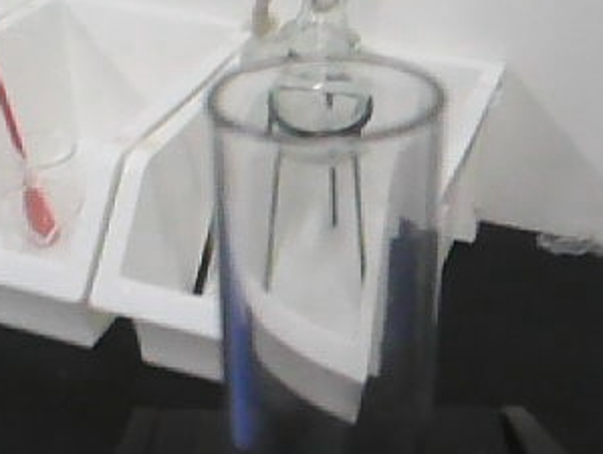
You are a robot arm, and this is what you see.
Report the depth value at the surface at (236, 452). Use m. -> ~0.091 m
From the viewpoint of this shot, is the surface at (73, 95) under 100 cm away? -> yes
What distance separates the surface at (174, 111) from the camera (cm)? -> ~54.6 cm
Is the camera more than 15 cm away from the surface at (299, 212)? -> no
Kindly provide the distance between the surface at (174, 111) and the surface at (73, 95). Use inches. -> ~7.1 in
